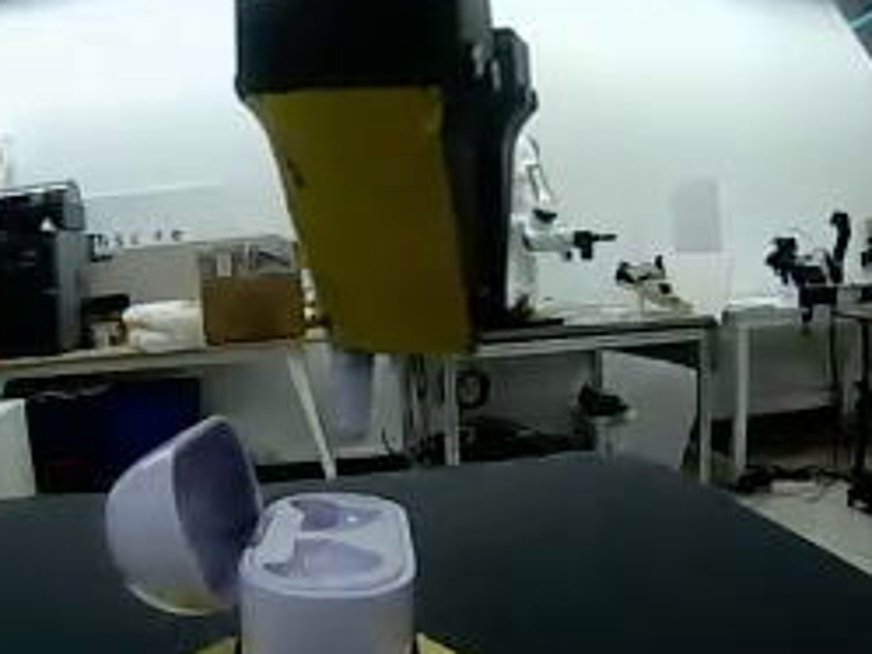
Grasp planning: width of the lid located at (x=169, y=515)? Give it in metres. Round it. Edge to edge, the lid located at (x=169, y=515) spans 0.02 metres.
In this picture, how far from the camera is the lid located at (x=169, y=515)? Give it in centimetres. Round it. Looking through the camera, the lid located at (x=169, y=515) is about 10 centimetres away.
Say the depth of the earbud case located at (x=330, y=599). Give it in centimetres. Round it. The z-distance from the camera to the earbud case located at (x=330, y=599) is 10 centimetres.
